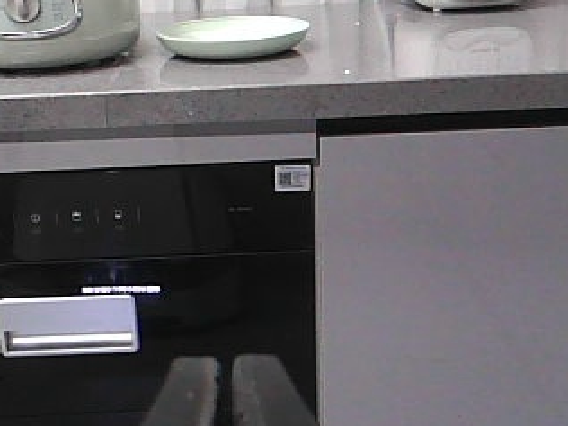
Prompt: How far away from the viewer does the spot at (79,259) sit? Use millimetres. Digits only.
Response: 1016

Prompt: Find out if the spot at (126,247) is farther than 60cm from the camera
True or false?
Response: True.

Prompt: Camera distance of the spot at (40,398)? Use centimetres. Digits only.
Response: 107.9

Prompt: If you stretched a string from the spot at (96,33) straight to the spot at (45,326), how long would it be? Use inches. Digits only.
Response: 13.8

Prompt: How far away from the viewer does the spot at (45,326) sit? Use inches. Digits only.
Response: 41.1

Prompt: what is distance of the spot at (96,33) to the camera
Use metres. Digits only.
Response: 1.029

